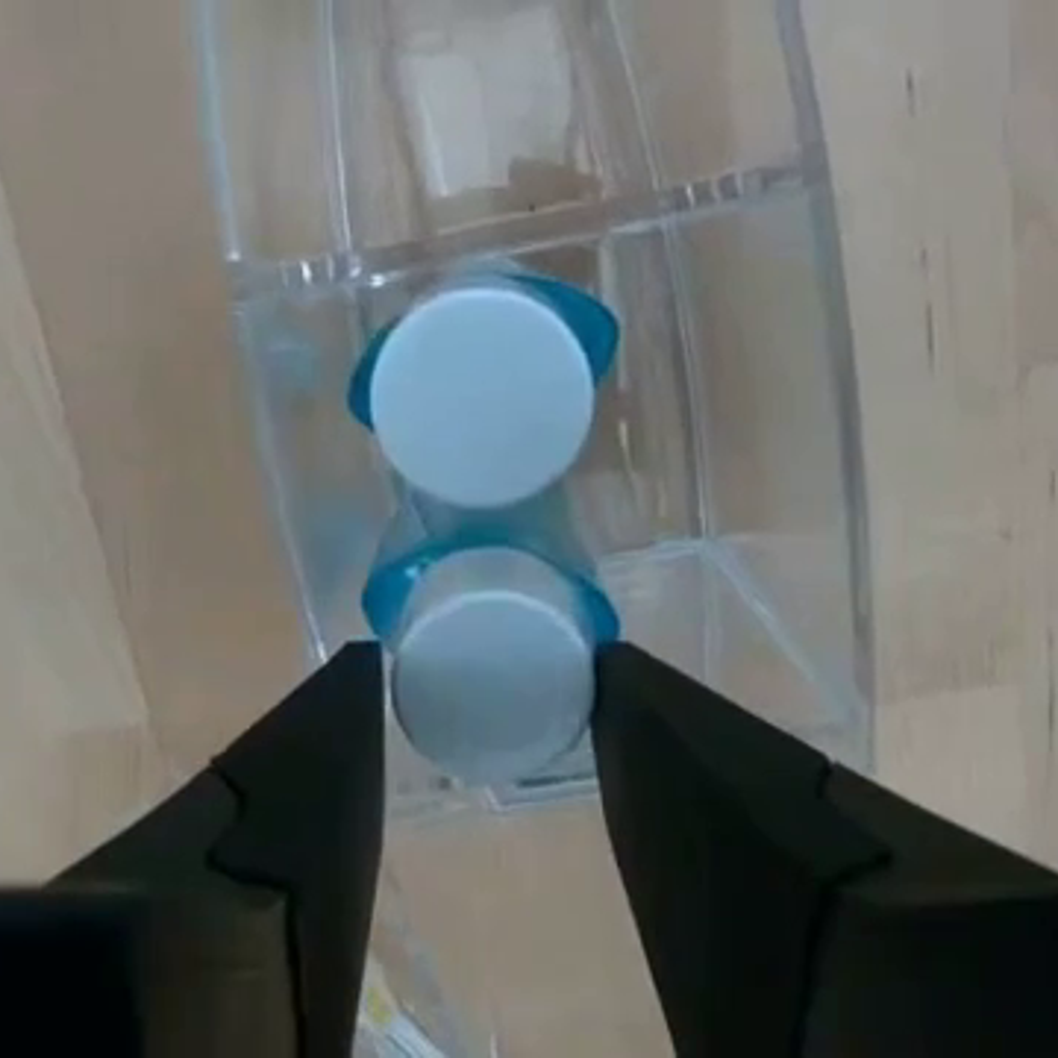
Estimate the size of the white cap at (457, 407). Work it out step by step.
Real size ≈ 2.2 cm
Opposite edges: (381, 446), (580, 346)
Apparent size = √((580 − 381)² + (446 − 346)²) = 223 px
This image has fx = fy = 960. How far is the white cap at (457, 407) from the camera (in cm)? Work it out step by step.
Distance from the camera = focal length × real size ÷ apparent size = 960 × 2.2 ÷ 223 = 9.5 cm
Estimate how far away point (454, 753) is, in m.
0.104
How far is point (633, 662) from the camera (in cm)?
9.8
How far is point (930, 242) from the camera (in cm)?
17.7
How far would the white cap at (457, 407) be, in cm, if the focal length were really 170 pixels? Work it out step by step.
Distance from the camera = focal length × real size ÷ apparent size = 170 × 2.2 ÷ 223 = 1.7 cm
